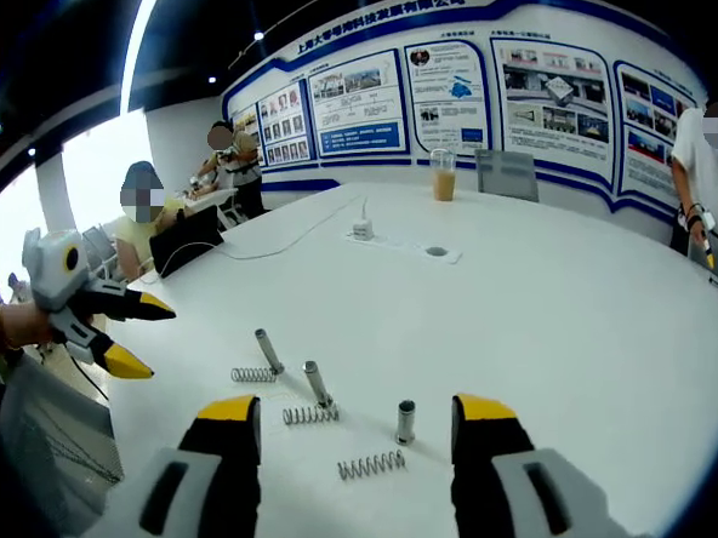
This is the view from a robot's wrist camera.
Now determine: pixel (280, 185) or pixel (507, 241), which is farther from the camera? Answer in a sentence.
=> Comparing pixel (280, 185) with pixel (507, 241), the object at greater depth is pixel (280, 185).
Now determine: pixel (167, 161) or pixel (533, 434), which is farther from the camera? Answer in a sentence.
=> Comparing pixel (167, 161) with pixel (533, 434), the object at greater depth is pixel (167, 161).
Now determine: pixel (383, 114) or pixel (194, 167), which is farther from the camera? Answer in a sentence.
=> Comparing pixel (383, 114) with pixel (194, 167), the object at greater depth is pixel (194, 167).
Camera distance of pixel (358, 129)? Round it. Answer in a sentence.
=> Pixel (358, 129) sits 2.3 meters from the camera.
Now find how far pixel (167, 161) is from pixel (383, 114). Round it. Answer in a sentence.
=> The distance from pixel (383, 114) to pixel (167, 161) is 3.7 meters.
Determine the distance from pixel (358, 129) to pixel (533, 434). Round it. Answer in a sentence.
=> distance from pixel (358, 129) to pixel (533, 434) is roughly 2.7 meters
